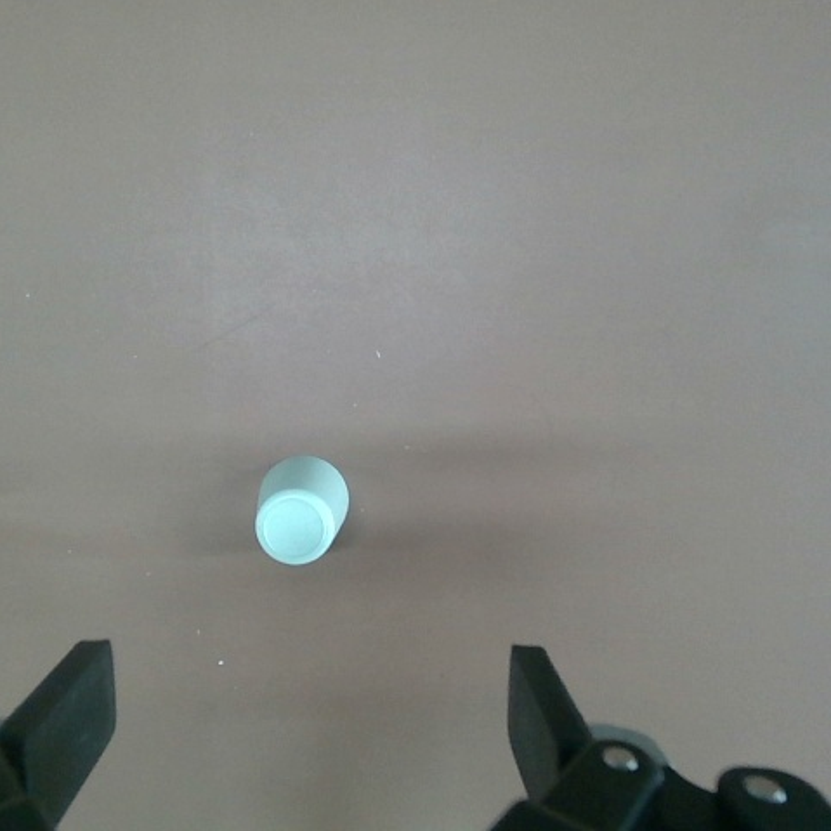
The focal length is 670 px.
To get my fingers lined up with the light blue cup at (302,493), which way and how far do I move sideways?
=> left by 2.9 centimetres
Give the along-axis distance from the fingertip plane to the light blue cup at (302,493).
=> 30.9 centimetres
